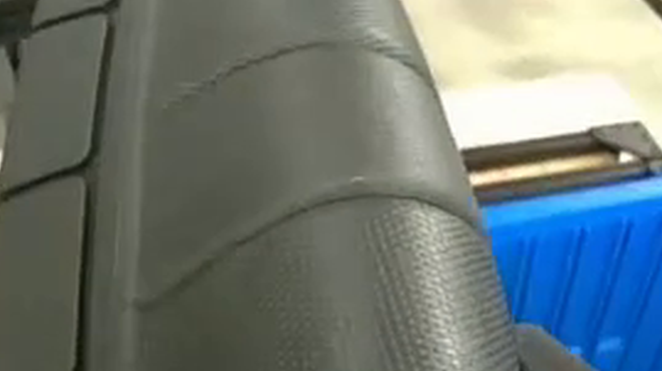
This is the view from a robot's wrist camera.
How far back from the lens is the surface at (365, 156)? A rough figure will do.
Around 4 in.
Determine the distance from the surface at (419, 318) to the surface at (540, 156). A rough figure will do.
Straight line: 30 in.
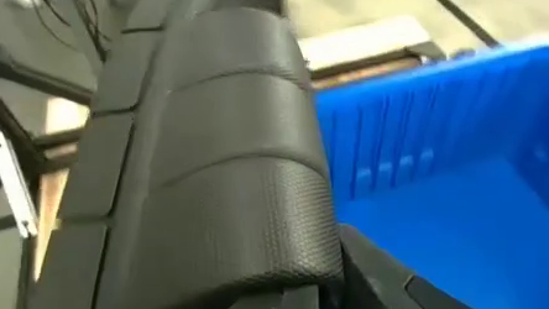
How far back from the lens is the surface at (205, 169)? A rough figure will do.
Around 3 in.
Determine the distance from the surface at (411, 52) to the surface at (205, 169). A rough figure will do.
Straight line: 30 in.
